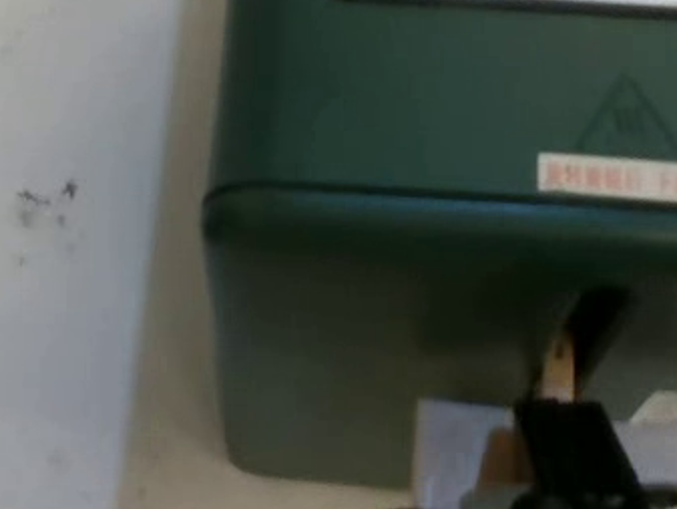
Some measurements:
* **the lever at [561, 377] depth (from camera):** 0.211 metres.
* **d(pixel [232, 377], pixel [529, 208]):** 0.085 metres.
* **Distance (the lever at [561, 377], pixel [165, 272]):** 0.158 metres.
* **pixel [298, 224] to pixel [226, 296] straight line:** 0.027 metres.
